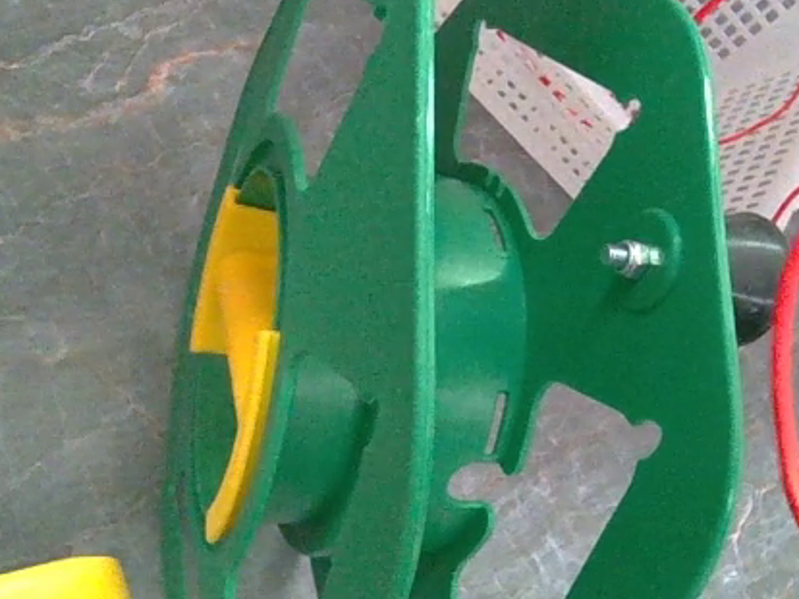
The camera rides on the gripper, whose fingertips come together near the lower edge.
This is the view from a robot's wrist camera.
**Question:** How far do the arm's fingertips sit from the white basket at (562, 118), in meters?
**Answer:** About 0.337 m

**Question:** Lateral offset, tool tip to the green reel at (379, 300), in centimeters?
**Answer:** Left: 1.9 cm

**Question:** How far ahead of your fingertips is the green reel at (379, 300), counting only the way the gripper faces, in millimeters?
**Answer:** About 46 mm

